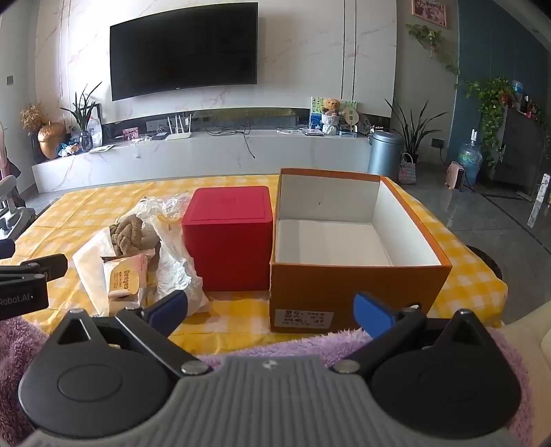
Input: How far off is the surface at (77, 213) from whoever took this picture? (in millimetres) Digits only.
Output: 571
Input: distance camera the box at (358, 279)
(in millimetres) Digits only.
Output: 251
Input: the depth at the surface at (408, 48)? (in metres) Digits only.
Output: 1.588
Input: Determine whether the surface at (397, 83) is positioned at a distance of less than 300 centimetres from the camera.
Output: Yes.
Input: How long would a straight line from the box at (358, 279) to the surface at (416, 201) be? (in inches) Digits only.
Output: 20.2
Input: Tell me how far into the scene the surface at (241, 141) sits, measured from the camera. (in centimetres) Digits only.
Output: 176.4
